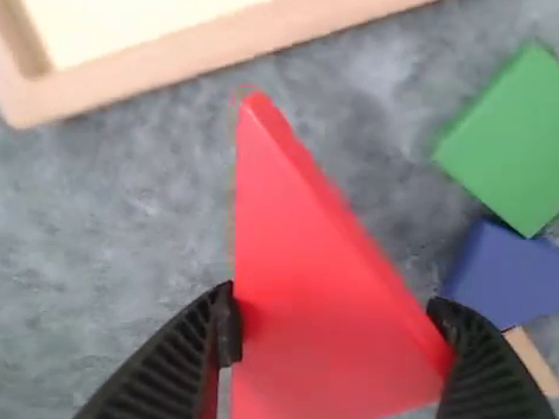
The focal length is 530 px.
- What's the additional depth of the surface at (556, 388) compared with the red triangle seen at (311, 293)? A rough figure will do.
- Approximately 0.06 metres.
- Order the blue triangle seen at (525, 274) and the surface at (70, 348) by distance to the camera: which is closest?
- The closer one is the blue triangle seen at (525, 274).
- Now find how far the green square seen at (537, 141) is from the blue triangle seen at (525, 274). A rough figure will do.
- approx 0.04 metres
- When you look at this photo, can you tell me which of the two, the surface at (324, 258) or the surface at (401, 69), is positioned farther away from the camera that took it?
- The surface at (401, 69) is further away.
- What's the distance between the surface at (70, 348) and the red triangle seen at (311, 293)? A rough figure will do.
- Around 0.10 metres.
